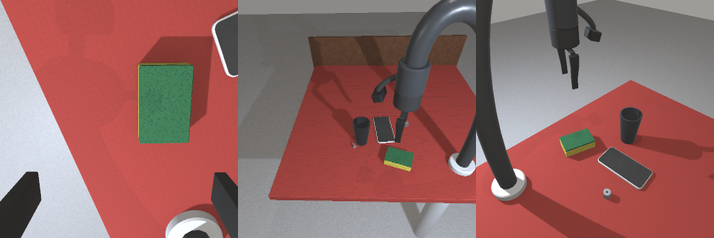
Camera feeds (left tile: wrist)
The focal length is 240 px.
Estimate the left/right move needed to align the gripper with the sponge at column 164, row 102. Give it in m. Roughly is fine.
0.05 m right
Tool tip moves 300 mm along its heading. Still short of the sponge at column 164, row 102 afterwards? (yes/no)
no
